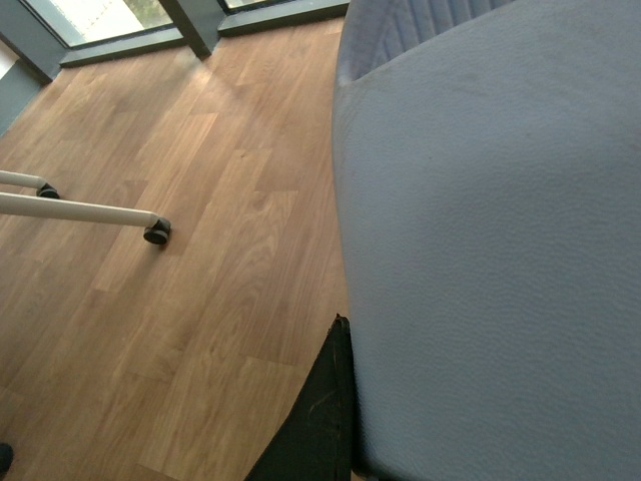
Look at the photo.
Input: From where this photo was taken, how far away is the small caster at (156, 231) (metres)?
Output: 0.834 metres
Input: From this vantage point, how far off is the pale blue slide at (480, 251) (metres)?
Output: 0.067 metres
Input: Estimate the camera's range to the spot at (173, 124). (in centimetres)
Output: 106.6 centimetres
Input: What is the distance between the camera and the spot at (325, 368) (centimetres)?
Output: 7.3 centimetres
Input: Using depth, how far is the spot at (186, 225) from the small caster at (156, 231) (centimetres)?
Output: 6.2 centimetres
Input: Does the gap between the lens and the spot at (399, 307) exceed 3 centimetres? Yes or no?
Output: yes
